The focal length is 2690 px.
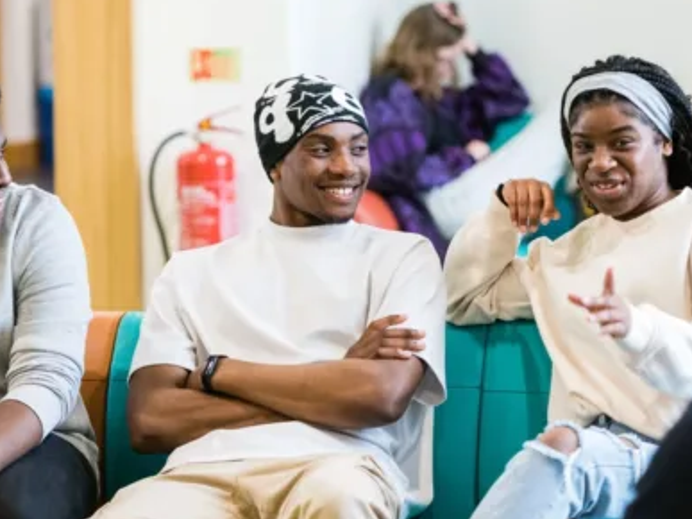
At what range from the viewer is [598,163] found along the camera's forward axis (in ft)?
14.4

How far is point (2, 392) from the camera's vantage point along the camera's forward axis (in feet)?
14.8

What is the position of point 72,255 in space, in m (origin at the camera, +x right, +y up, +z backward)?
(-0.47, 0.01, -4.60)

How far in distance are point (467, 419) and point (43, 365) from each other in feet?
2.49

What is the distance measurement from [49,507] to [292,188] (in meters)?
0.83

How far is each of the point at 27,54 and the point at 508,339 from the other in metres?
12.2

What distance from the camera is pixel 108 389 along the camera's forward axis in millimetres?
4856

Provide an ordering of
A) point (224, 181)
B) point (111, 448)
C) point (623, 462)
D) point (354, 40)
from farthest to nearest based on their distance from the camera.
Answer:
point (354, 40)
point (224, 181)
point (111, 448)
point (623, 462)

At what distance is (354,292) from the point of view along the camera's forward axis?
14.9 ft

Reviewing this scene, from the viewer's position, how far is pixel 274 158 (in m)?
4.80

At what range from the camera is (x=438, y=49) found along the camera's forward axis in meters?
10.2

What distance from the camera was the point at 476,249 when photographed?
15.3ft

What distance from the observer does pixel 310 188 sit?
4.68 metres

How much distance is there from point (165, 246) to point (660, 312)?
459cm

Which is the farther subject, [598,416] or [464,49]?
[464,49]

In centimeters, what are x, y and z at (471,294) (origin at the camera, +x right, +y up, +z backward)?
(22, -6, -473)

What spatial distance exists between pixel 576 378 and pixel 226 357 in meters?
0.59

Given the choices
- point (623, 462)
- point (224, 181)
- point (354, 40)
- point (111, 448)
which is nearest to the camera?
point (623, 462)

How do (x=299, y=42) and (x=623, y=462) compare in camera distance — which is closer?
(x=623, y=462)

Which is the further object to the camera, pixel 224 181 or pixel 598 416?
pixel 224 181

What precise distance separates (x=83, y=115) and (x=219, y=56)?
1.52 ft

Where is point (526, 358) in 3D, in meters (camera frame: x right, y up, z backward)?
(0.31, -0.17, -4.68)

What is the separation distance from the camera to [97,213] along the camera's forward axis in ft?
27.6
